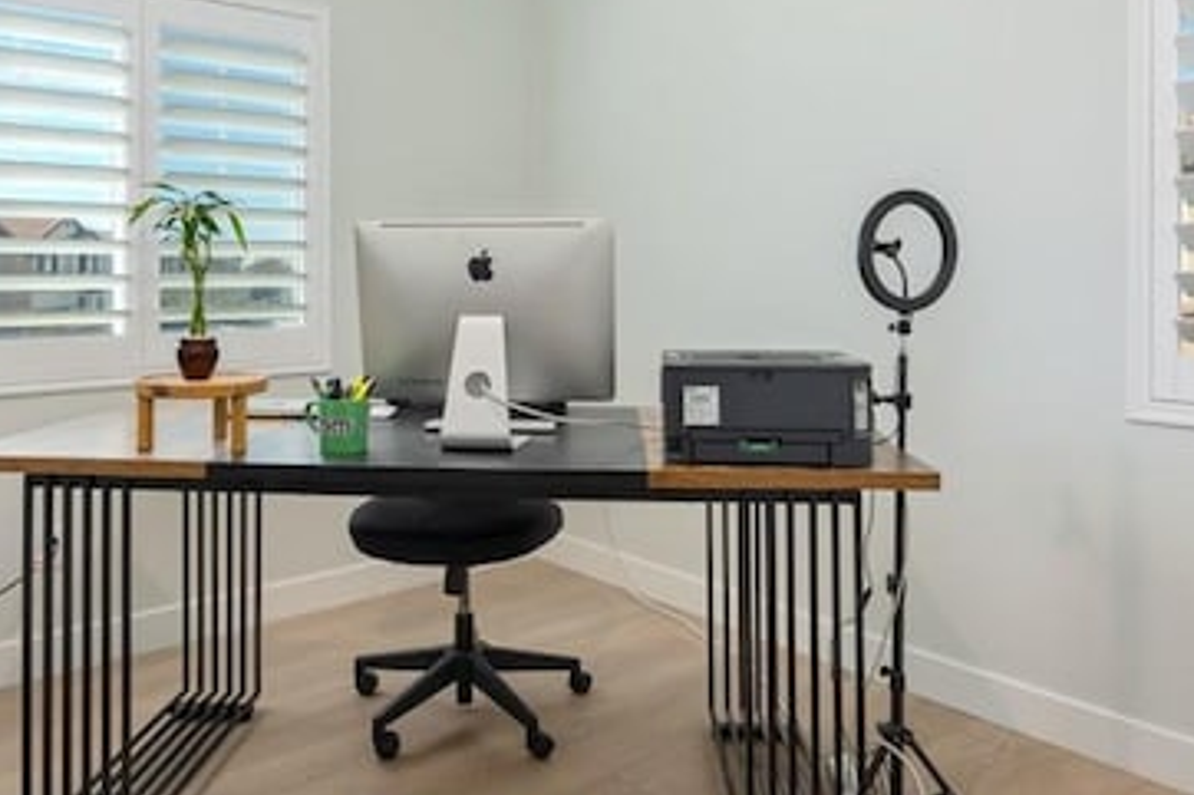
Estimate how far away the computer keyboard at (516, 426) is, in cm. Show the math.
Endpoints: (423, 428), (559, 428)
Actual size: about 31.3 cm
Apparent size = 559 - 423 = 136 px
Focal length: about 940 px
Depth = focal length * actual size / apparent size = 940 * 31.3 / 136 = 216.3 cm
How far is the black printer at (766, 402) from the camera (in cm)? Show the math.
Endpoints: (661, 409), (873, 409)
Actual size: about 39.9 cm
Apparent size = 873 - 661 = 212 px
Depth = focal length * actual size / apparent size = 940 * 39.9 / 212 = 176.9 cm
